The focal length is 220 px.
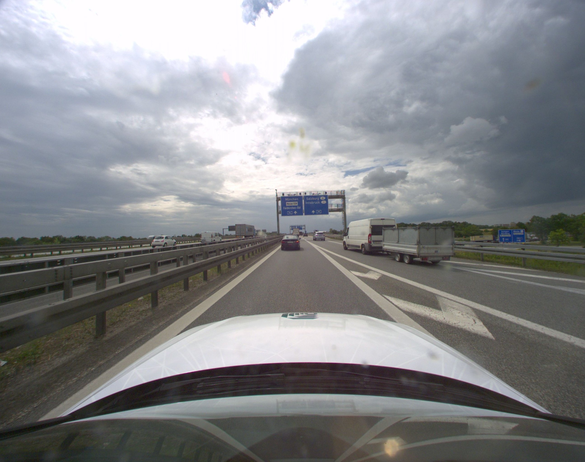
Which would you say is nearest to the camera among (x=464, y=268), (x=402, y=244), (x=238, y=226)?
(x=464, y=268)

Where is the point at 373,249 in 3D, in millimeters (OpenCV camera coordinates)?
(4756, 1195, 13610)

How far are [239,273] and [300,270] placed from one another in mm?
2386

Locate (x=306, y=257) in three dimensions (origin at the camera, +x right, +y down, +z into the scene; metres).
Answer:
(0.61, 1.64, 13.09)

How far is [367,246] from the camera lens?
46.6 feet

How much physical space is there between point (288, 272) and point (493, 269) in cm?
822

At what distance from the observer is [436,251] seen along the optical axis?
9.10 m

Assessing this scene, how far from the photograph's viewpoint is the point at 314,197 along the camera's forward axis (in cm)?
4701

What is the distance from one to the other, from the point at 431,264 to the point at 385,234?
12.2 ft

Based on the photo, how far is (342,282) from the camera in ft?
21.6

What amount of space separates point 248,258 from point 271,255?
6.97 ft

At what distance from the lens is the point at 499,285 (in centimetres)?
622

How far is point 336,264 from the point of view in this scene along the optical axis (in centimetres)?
1022

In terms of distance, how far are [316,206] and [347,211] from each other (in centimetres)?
691

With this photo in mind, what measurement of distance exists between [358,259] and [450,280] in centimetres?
548

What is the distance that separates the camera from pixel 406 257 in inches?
419

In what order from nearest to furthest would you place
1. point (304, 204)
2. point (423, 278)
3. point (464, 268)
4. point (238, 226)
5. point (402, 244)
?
point (423, 278), point (464, 268), point (402, 244), point (304, 204), point (238, 226)

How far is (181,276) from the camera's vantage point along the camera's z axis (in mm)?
5280

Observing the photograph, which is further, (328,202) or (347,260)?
(328,202)

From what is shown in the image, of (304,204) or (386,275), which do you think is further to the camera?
(304,204)

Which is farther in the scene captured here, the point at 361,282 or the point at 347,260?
the point at 347,260

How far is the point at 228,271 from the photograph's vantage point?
8992mm

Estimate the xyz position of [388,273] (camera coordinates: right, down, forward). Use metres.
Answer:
(3.30, 1.56, 7.85)
